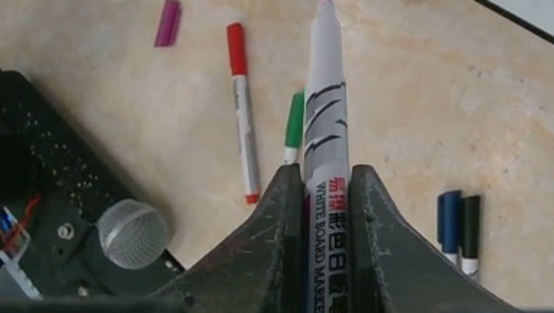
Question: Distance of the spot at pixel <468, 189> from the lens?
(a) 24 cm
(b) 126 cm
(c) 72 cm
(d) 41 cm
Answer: (d) 41 cm

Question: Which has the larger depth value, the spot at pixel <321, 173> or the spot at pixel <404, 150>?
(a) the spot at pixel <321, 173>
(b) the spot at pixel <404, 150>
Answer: (b) the spot at pixel <404, 150>

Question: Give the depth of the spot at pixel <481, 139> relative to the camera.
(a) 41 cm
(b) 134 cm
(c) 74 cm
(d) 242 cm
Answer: (a) 41 cm

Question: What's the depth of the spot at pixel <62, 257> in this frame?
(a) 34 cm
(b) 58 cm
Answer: (b) 58 cm

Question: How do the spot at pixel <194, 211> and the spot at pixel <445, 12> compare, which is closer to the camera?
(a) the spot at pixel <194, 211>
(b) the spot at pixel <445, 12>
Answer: (b) the spot at pixel <445, 12>

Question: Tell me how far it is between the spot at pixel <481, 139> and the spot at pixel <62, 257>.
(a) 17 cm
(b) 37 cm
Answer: (b) 37 cm

